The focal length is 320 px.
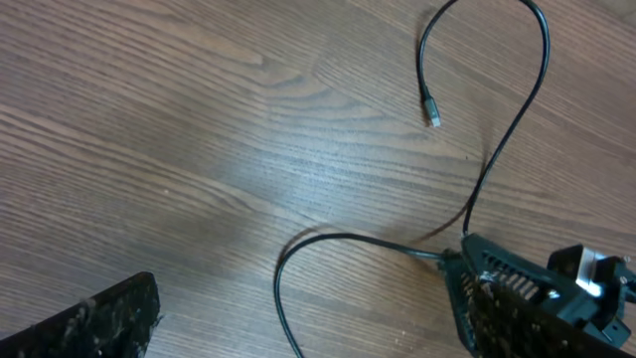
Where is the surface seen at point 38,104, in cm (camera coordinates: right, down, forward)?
(-22.3, -5.9, 25.4)

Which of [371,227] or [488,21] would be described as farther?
[488,21]

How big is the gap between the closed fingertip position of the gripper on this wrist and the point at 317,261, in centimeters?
22.2

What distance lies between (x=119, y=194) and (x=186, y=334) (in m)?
0.134

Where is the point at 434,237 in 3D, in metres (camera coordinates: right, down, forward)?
(0.124, 0.062, 0.346)

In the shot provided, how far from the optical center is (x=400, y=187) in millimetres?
335

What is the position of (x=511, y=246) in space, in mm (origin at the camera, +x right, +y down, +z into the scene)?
(223, 77, 373)

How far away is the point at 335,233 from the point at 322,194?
40 mm

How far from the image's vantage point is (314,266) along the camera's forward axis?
311mm

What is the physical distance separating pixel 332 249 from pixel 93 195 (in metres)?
0.212

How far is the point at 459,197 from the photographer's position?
35.4 cm

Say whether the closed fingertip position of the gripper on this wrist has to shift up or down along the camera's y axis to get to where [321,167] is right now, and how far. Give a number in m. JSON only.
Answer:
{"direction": "up", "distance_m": 0.045}

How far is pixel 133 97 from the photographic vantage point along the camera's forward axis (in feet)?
0.890

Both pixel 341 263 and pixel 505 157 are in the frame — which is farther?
pixel 505 157

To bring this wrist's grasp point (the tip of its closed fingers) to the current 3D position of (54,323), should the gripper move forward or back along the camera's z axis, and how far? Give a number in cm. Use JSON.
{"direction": "back", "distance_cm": 3.2}

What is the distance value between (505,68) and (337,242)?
0.280 metres

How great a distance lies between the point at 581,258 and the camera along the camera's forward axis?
26.3cm

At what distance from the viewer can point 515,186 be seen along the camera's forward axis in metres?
0.374

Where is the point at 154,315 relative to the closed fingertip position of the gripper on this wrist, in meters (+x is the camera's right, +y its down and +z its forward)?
(-0.048, 0.006, -0.001)

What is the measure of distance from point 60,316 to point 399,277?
0.312 meters

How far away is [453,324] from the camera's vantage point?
1.156ft

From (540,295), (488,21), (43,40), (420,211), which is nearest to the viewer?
(540,295)

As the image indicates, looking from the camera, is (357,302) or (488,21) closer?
(357,302)

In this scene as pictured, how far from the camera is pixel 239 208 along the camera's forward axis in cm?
29.4

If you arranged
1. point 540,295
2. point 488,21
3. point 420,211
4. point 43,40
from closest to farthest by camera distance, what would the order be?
point 540,295 → point 43,40 → point 420,211 → point 488,21

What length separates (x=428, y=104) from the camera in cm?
33.4
